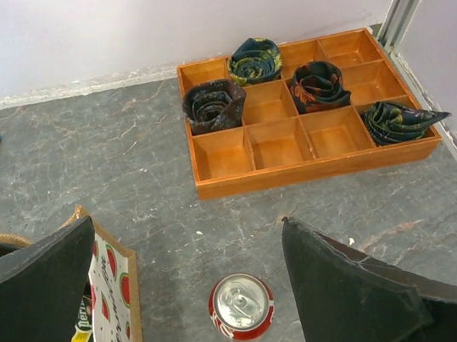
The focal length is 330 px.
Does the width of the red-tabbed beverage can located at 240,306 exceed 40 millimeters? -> Yes
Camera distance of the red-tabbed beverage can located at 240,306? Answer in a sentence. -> From the lens, the red-tabbed beverage can located at 240,306 is about 31.4 centimeters away.
